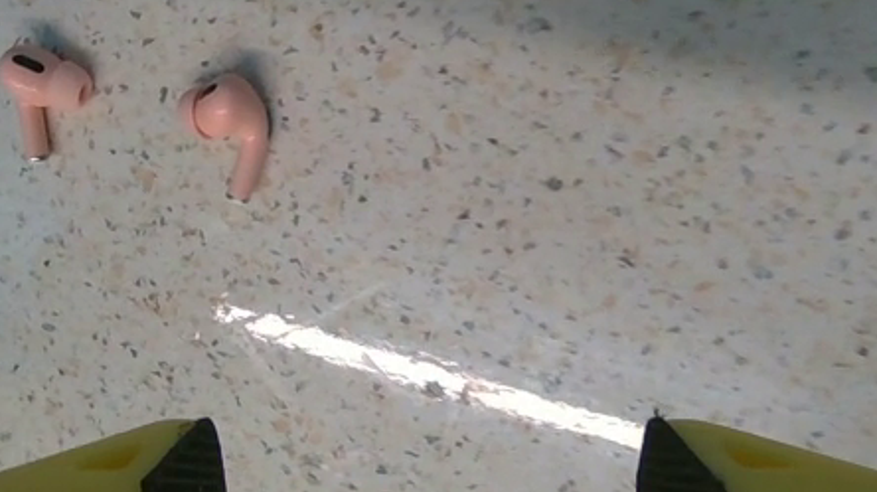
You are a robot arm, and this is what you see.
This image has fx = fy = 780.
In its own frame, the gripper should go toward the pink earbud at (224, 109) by 0.048 meters left and 0.004 meters up.
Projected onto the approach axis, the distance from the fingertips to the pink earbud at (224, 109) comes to 0.104 meters.
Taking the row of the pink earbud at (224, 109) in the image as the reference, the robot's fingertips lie below it.
